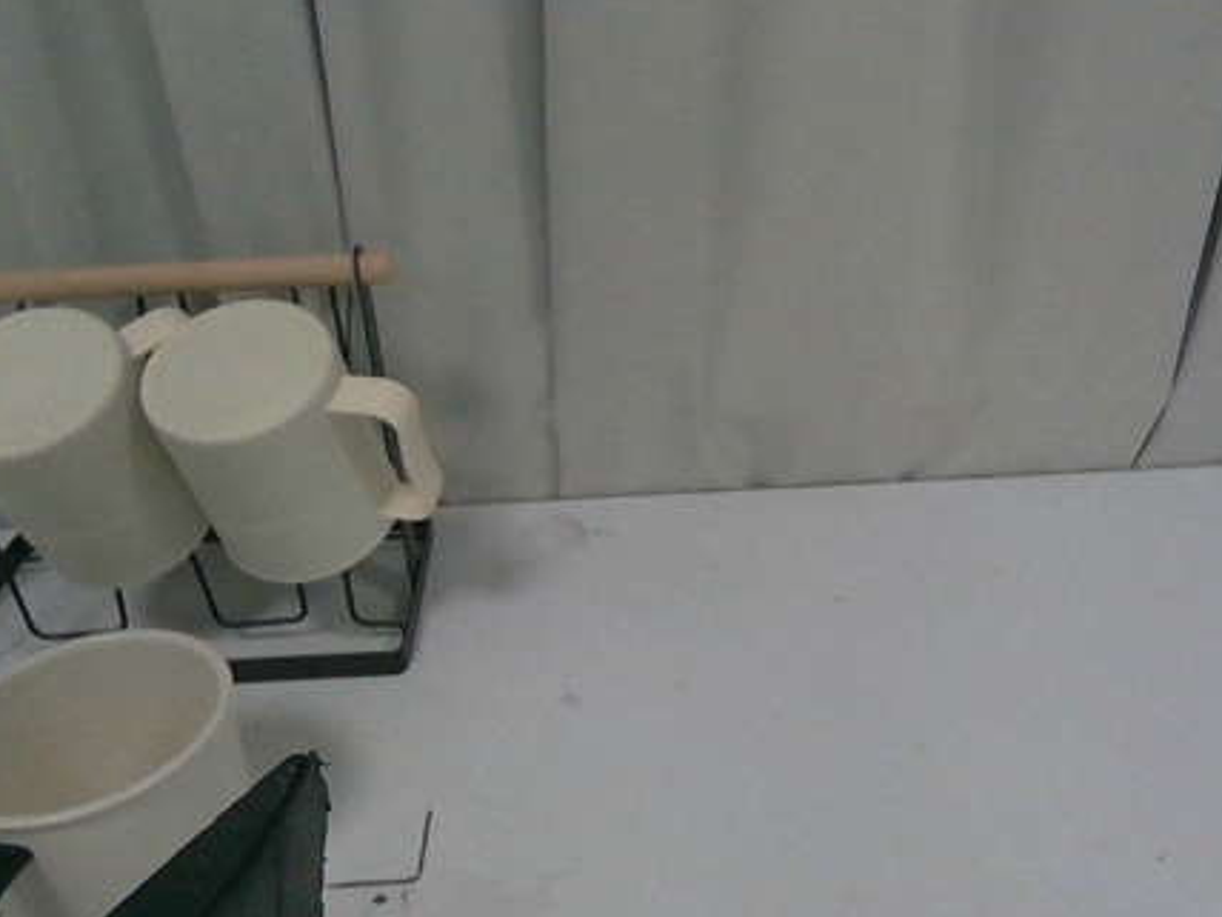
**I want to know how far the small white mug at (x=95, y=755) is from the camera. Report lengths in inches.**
Approximately 16.5 in.

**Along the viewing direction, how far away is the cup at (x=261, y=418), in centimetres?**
It's about 41.9 cm away.

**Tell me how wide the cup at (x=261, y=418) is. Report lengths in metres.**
Approximately 0.086 m.

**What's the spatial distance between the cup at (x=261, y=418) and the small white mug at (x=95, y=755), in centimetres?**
Around 13.9 cm, point to point.

